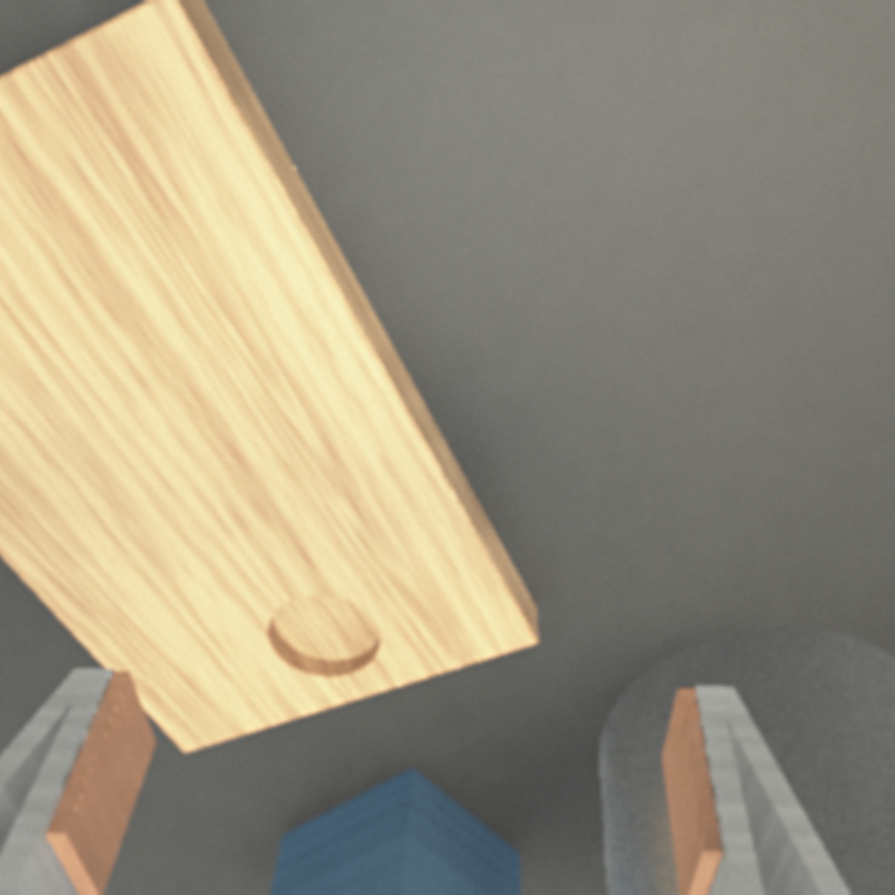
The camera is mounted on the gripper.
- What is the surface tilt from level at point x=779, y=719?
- 88 deg
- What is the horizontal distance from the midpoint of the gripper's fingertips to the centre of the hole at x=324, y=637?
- 0.06 m
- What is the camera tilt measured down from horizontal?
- 57 deg
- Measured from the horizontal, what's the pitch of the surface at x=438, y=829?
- 90 deg
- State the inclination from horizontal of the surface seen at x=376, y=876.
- 90 deg
